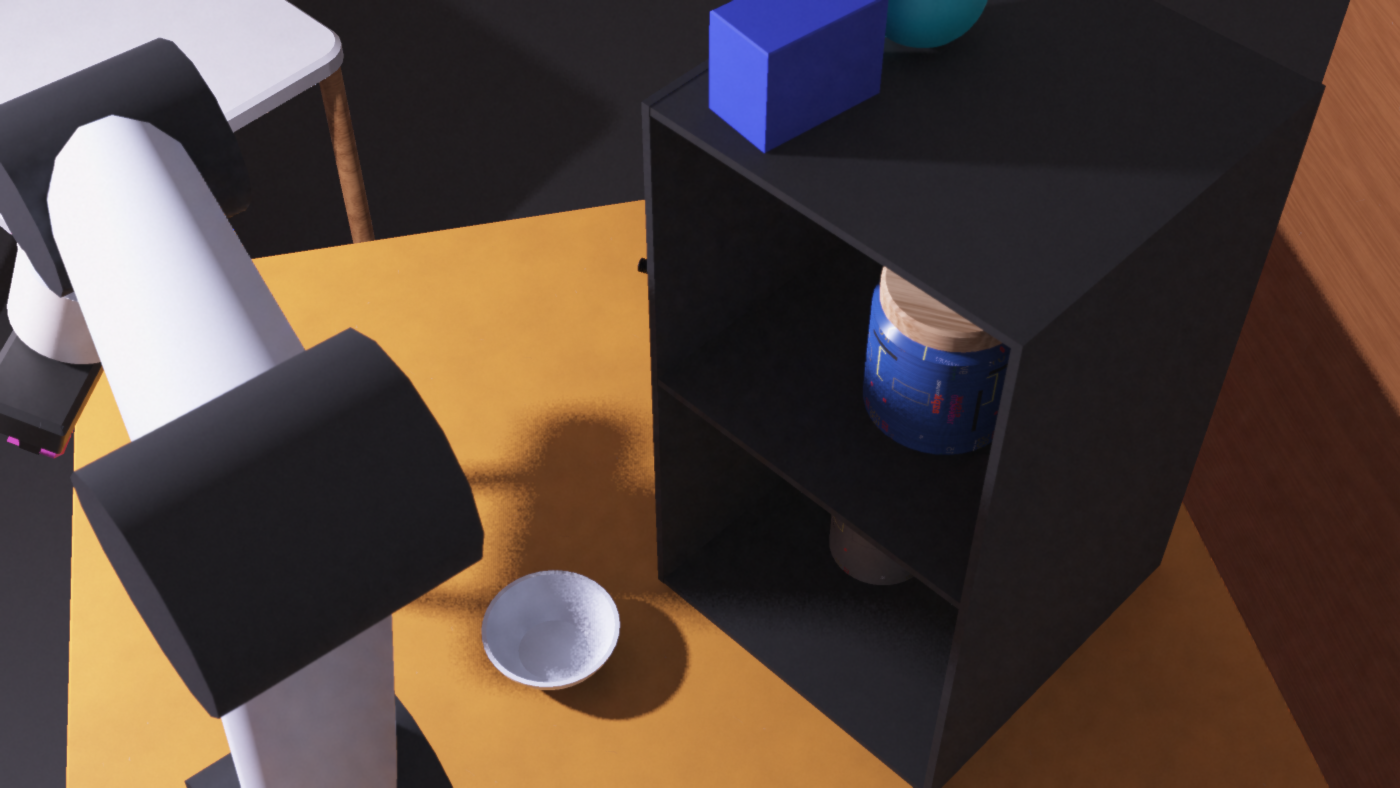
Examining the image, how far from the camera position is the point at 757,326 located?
102.7cm

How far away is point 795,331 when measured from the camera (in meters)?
1.024

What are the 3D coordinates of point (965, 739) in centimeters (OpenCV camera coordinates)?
(16.1, 20.9, 103.5)

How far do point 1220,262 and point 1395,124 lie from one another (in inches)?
24.03

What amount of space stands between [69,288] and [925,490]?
47.0 cm

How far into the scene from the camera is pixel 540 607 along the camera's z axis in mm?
1132

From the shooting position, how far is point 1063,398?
819mm

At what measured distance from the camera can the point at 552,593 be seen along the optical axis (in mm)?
1131

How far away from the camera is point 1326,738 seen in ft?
5.552

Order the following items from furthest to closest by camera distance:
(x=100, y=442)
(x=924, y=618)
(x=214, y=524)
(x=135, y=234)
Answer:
1. (x=100, y=442)
2. (x=924, y=618)
3. (x=135, y=234)
4. (x=214, y=524)

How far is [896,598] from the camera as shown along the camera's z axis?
1142 millimetres

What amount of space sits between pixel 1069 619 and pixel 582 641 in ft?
1.028

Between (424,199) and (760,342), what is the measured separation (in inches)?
60.78

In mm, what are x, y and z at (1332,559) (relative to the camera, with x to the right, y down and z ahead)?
(600, 157, 1620)

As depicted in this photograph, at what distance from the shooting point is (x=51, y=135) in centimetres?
86.1

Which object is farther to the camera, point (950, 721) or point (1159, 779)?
point (1159, 779)

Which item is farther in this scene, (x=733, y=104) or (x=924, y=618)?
(x=924, y=618)

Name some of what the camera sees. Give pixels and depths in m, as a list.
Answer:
- bowl (550, 629): 1.128 m
